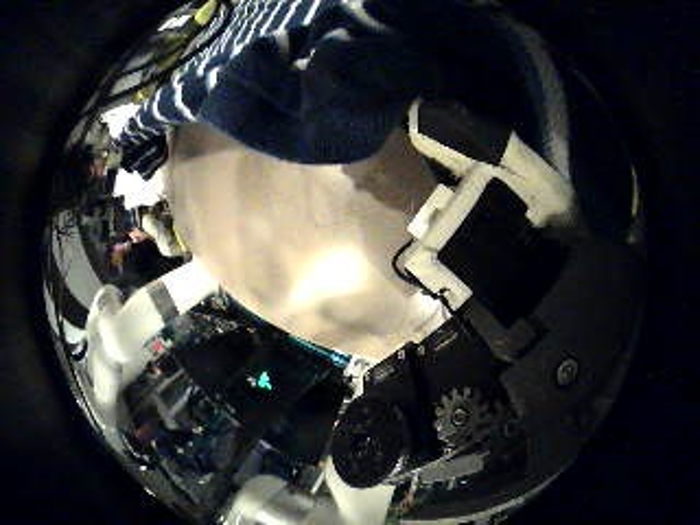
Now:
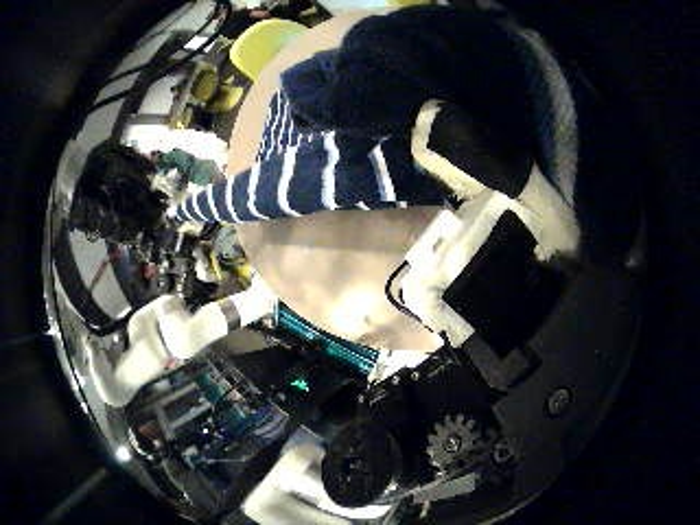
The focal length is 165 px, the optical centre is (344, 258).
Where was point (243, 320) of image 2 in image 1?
[180, 306]
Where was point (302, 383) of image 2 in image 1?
[264, 381]
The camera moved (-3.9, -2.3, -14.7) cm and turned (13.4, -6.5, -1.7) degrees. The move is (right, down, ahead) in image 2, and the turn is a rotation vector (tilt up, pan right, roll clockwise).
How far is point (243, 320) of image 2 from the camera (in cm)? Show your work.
In image 1: (180, 306)
Lens distortion: too large to triangulate
Depth by eye ~ 39.6 cm
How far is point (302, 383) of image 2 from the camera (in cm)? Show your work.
In image 1: (264, 381)
Lens distortion: too large to triangulate
Depth by eye ~ 37.4 cm
